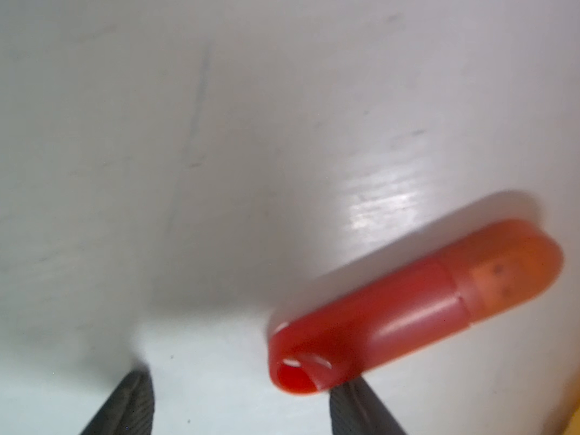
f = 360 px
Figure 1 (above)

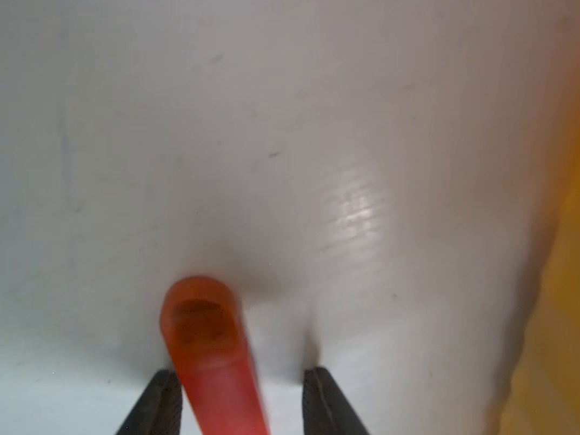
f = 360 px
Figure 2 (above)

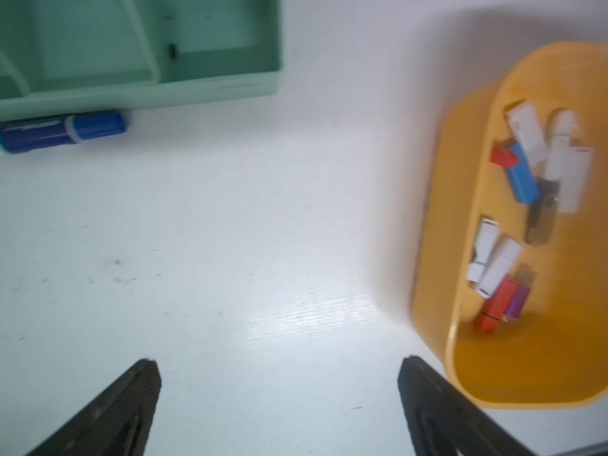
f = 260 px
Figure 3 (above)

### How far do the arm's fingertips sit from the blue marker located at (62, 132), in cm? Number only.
21

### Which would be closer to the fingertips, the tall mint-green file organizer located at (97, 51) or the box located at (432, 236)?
box

